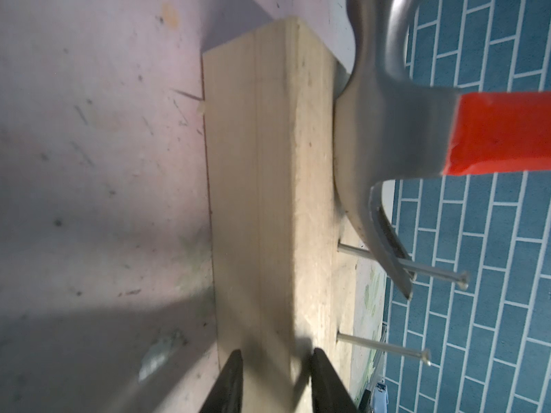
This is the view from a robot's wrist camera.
**Question:** The spot at pixel x=437, y=362 or the spot at pixel x=343, y=189: which one is nearer the camera?
**Answer:** the spot at pixel x=343, y=189

**Question:** So how far away from us is the spot at pixel x=542, y=262 in this picture?
**Answer:** 431mm

**Question:** Say the depth of the wooden block at x=267, y=179.
**Answer:** 76mm

**Question:** How far is the wooden block at x=267, y=179 to the spot at pixel x=193, y=214?
**Answer:** 32mm

**Question:** What distance separates the spot at pixel x=193, y=214 from the camera?
**Answer:** 87mm

**Question:** Depth estimate for the spot at pixel x=365, y=38, please.
**Answer:** 79mm

**Question:** Give the depth of the spot at pixel x=146, y=252 relative to the camera.
**Answer:** 74mm

**Question:** What's the 3D distance the spot at pixel x=146, y=252 to the spot at pixel x=542, y=262?
**Answer:** 659mm

